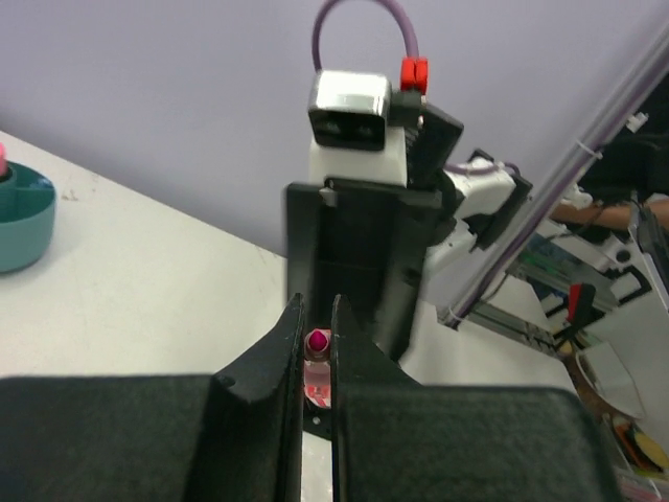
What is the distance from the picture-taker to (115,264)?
612mm

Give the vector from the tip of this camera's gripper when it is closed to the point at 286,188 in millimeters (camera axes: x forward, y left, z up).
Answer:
(79, 22, 61)

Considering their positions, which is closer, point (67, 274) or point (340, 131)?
point (340, 131)

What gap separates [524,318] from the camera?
1035mm

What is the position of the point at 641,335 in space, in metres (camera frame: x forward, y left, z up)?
(2.316, -1.727, -0.465)

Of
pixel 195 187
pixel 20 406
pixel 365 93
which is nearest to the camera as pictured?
pixel 20 406

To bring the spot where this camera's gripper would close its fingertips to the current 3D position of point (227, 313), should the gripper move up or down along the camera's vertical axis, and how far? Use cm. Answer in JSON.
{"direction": "down", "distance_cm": 6.7}

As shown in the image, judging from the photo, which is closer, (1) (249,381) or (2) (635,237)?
(1) (249,381)

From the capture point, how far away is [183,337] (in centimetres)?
56.3

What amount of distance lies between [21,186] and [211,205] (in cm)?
33.4

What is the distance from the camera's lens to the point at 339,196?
0.23 meters

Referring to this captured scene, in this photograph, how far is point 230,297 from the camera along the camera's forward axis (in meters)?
0.66

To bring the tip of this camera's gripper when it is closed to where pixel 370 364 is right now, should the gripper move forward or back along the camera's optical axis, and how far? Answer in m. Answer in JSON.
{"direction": "back", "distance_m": 0.063}

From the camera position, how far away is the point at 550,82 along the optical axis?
0.63 meters

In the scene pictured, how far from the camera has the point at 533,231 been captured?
28.61 inches

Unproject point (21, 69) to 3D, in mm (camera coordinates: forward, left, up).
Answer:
(725, 574, 332)

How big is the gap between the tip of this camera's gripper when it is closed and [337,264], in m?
0.10

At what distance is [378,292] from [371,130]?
0.09 metres

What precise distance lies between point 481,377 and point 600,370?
2.03 meters

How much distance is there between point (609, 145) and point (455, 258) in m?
0.33

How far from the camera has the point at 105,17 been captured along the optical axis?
666mm

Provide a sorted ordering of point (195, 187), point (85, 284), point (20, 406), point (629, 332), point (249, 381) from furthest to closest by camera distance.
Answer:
point (629, 332) > point (195, 187) > point (85, 284) > point (249, 381) > point (20, 406)

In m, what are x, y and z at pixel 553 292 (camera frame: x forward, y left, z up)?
(1.300, -0.682, -0.122)

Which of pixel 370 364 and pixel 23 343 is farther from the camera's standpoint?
pixel 23 343

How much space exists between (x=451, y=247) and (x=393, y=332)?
0.35m

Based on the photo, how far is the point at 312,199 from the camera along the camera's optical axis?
22.7cm

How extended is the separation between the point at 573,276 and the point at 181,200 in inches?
47.85
